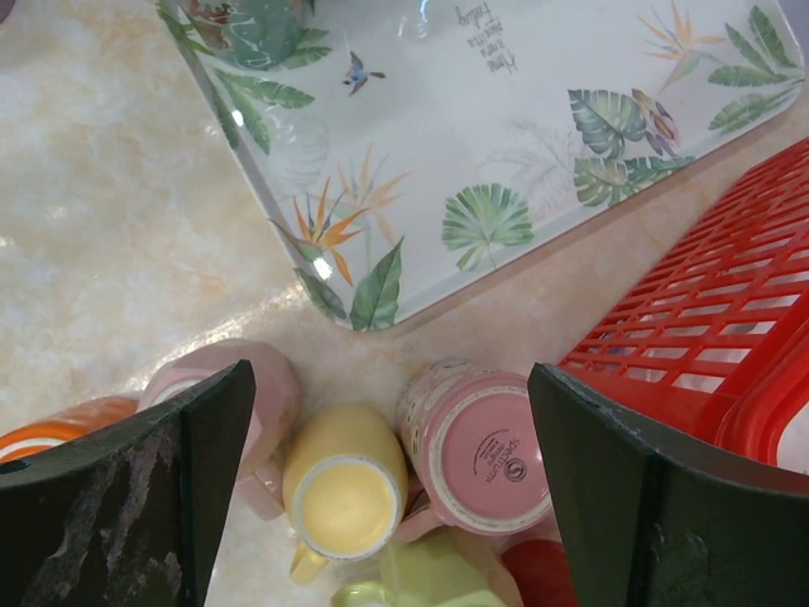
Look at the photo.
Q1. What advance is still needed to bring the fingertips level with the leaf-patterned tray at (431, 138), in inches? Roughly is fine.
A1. 10in

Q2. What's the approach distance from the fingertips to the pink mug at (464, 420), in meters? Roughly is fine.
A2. 0.04m

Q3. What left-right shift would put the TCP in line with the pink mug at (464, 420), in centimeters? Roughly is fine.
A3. 3cm to the right

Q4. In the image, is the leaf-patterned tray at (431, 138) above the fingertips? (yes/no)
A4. Yes

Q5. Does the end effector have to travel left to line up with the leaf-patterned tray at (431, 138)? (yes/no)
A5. No

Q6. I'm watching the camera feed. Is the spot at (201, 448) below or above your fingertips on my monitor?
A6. Below

